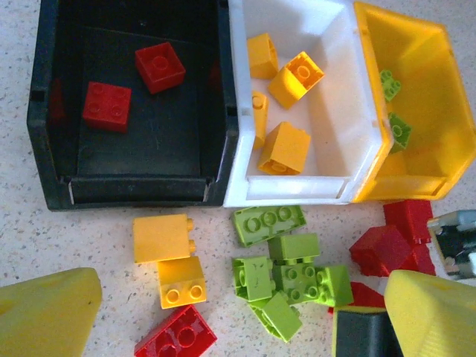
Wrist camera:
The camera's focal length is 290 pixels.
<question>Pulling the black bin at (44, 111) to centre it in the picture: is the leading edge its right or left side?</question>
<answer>Right</answer>
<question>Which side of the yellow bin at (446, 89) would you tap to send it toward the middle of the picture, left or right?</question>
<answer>Right</answer>
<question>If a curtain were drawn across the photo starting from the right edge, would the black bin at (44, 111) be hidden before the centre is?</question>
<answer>No</answer>
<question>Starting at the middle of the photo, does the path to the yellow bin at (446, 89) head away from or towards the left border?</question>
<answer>Away from</answer>
